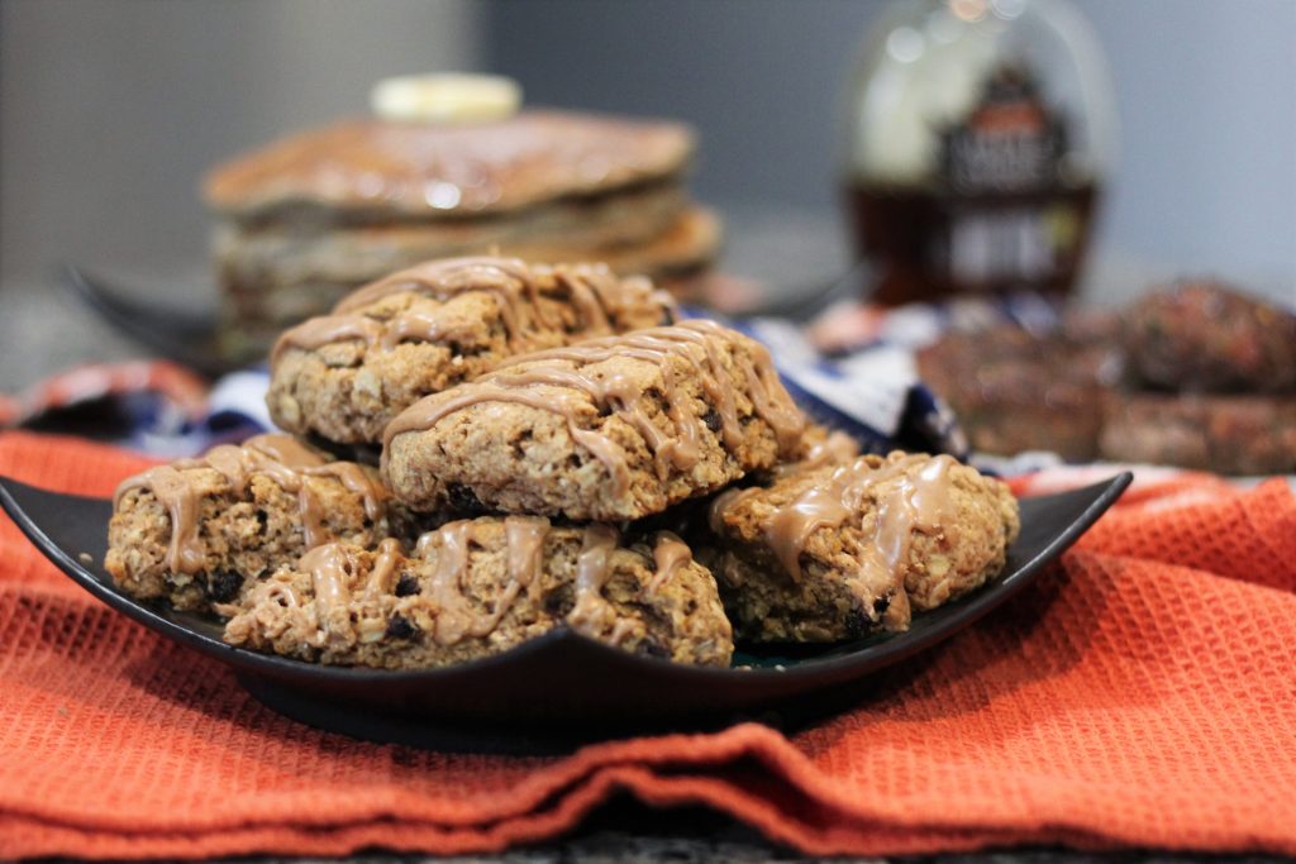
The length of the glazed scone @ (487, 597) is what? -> about 3.2 in
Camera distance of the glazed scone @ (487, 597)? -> about 14.7 in
